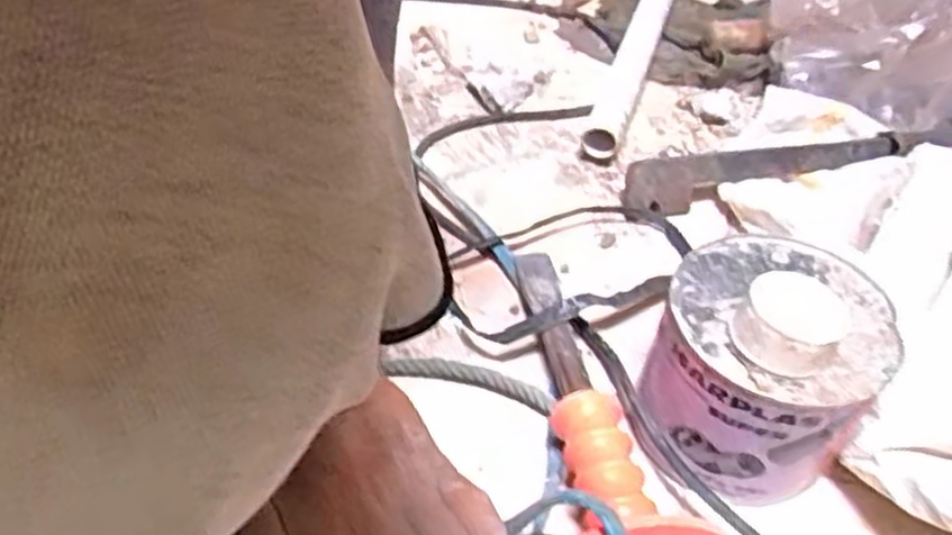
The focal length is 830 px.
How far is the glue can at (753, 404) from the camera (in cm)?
38.8
